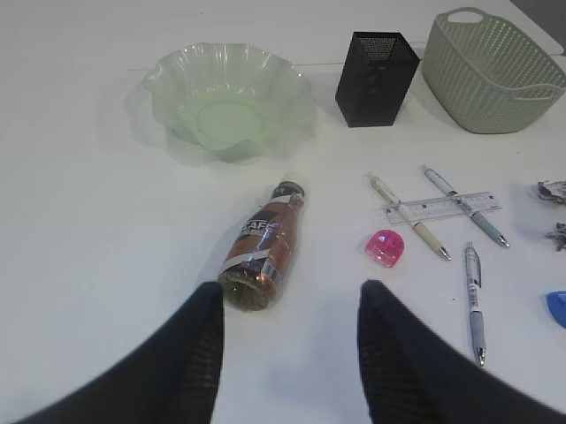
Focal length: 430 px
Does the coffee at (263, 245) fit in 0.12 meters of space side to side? Yep
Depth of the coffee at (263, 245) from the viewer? Roughly 40.6 centimeters.
